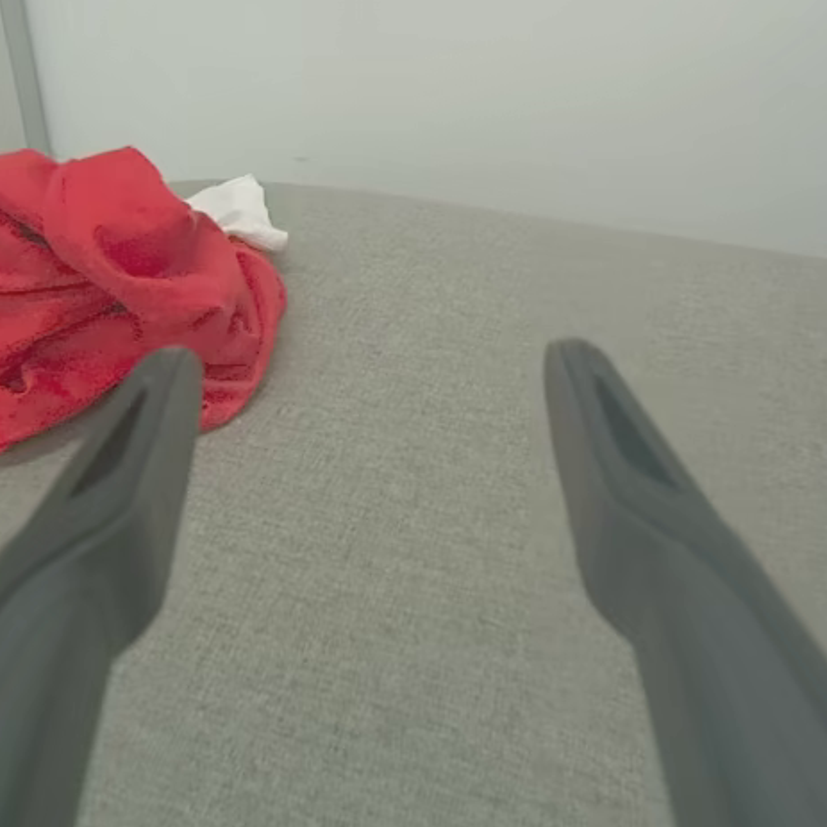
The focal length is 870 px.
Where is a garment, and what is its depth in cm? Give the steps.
Pixel: (61, 300)
Edges: (63, 162), (72, 419)
Size in pixels = √((72 − 63)² + (419 − 162)²) = 257 px
True size ≈ 9.1 cm
Distance = focal length × true size / size in pixels = 870 × 9.1 / 257 = 30.8 cm
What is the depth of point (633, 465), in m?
0.08
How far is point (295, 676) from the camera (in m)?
0.23
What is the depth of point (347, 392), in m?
0.34
